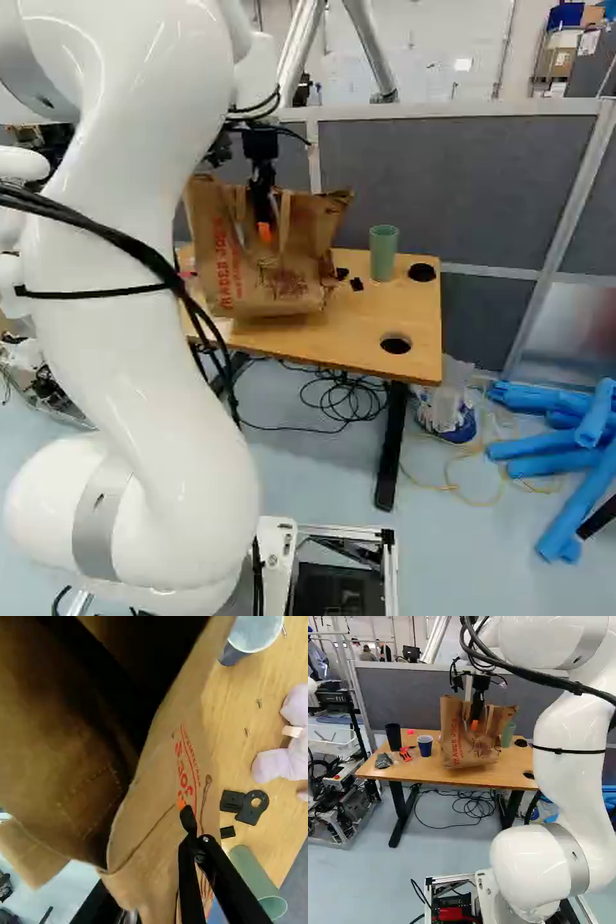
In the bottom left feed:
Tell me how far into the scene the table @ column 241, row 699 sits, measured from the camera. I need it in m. 0.35m
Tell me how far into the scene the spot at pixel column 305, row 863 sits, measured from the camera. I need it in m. 0.43m
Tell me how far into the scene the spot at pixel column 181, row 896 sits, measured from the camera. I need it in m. 0.08m
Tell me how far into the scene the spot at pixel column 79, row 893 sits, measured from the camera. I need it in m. 1.65m
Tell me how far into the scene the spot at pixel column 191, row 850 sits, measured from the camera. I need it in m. 0.11m
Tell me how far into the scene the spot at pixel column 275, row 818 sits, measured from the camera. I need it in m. 0.41m
